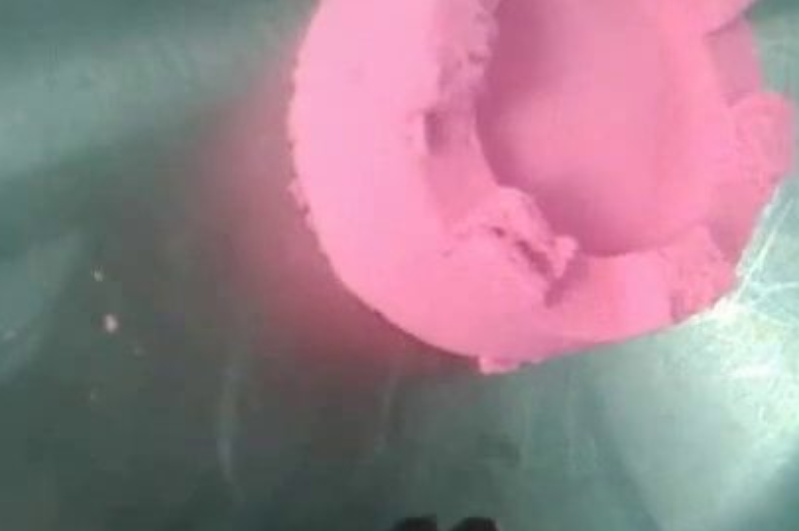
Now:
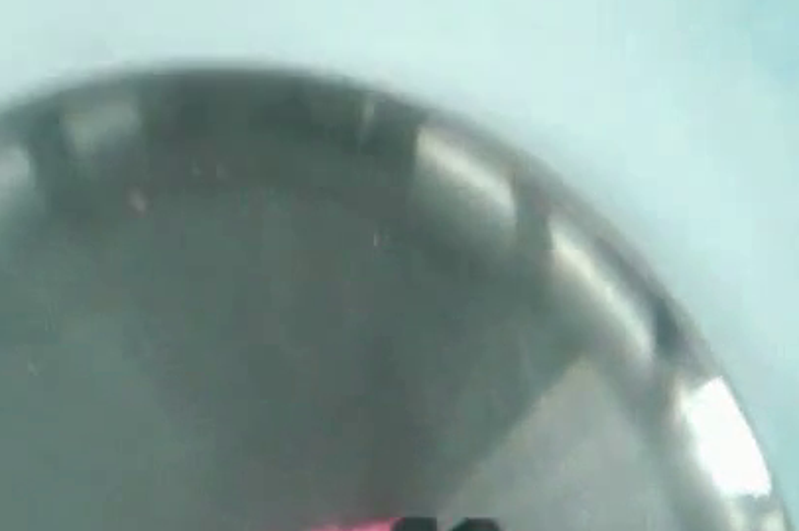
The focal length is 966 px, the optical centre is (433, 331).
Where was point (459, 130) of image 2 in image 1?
out of view
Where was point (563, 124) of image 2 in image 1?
out of view
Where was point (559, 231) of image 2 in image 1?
out of view
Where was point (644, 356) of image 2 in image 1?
out of view
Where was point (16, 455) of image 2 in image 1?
out of view
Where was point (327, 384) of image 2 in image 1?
out of view
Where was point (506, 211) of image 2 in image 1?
out of view
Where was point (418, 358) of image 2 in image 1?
out of view
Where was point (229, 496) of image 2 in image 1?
out of view
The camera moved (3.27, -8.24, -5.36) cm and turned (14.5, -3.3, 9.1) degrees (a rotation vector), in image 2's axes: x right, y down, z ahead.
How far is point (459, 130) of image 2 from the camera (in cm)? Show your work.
In image 1: out of view, so can't triangulate
Depth ≈ 27.3 cm
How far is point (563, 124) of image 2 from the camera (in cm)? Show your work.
In image 1: out of view, so can't triangulate
Depth ≈ 30.0 cm
